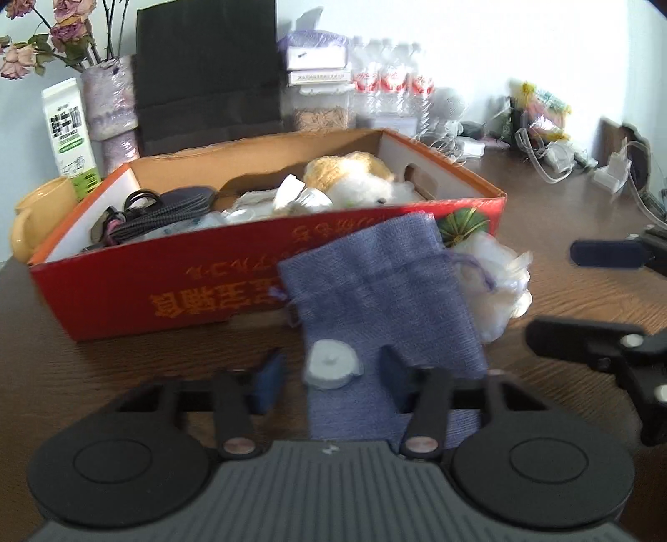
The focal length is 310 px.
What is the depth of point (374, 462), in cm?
5.3
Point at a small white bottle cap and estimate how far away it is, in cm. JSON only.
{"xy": [332, 364], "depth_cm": 15.9}
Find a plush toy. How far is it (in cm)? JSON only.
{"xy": [323, 172], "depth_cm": 26.9}
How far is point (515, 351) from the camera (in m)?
0.173
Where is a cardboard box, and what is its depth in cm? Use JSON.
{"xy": [209, 275], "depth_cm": 16.8}
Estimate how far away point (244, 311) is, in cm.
19.2
